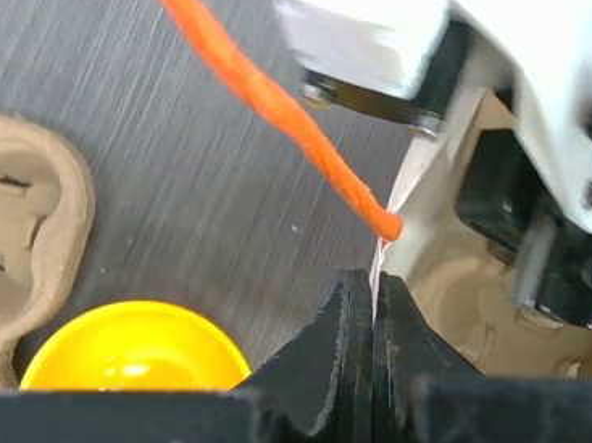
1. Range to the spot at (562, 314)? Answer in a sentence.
Its depth is about 119 millimetres.
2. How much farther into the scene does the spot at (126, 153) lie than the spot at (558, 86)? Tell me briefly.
268 millimetres behind.
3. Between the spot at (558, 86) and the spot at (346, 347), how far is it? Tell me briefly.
Looks like 55 millimetres.
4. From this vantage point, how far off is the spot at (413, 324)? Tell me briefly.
Somewhere near 104 millimetres.
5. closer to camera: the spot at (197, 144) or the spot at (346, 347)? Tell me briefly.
Should be the spot at (346, 347).
